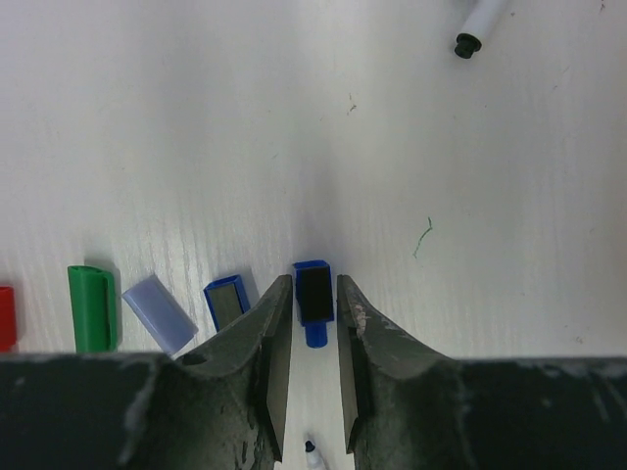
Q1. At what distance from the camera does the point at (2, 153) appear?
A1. About 14.3 cm

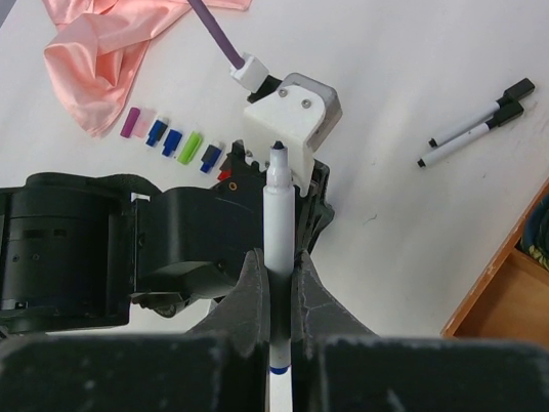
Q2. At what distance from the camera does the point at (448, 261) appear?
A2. About 36.0 cm

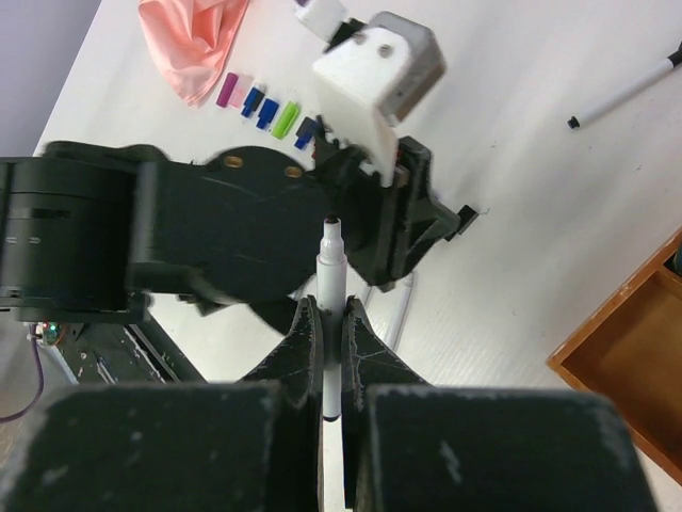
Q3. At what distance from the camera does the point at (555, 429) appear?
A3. About 3.2 cm

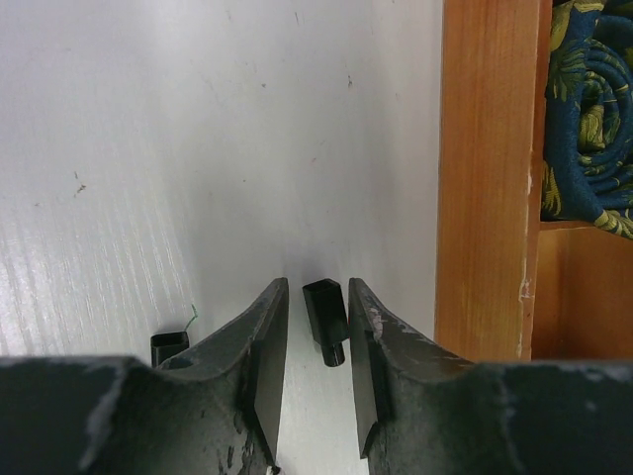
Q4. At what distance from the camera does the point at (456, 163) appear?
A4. About 16.5 cm

